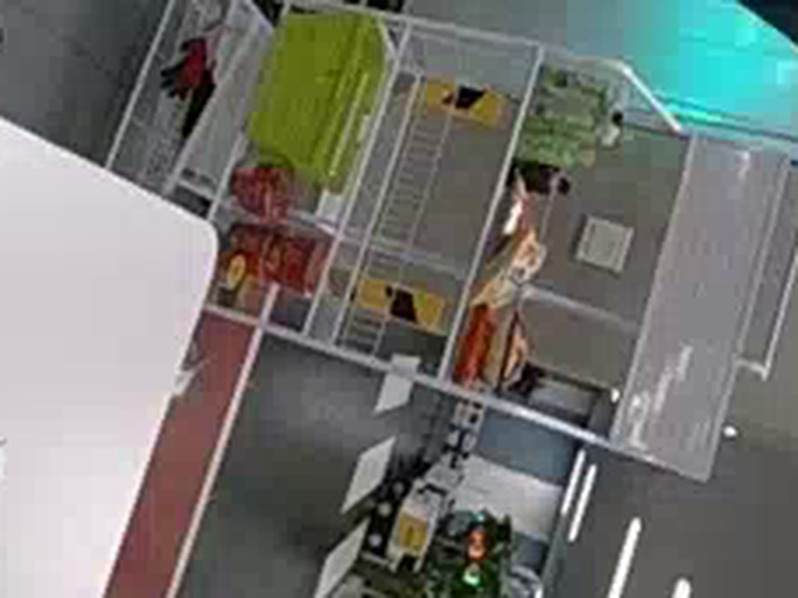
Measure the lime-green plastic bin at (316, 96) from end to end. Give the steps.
Actual span ≈ 34.8 cm
Edge pixels: (290, 165), (348, 11)
Span in pixels = √((348 - 290)² + (165 - 11)²) = 165 px
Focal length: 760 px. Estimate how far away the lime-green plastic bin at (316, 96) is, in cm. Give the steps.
Distance from the camera = focal length · actual span / span in pixels = 760 · 34.8 / 165 = 160.3 cm
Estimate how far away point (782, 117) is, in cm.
202.6
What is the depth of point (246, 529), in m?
3.977
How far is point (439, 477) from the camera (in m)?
10.150
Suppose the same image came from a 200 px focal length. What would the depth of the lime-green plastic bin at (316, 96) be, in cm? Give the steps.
Distance from the camera = focal length · actual span / span in pixels = 200 · 34.8 / 165 = 42.2 cm
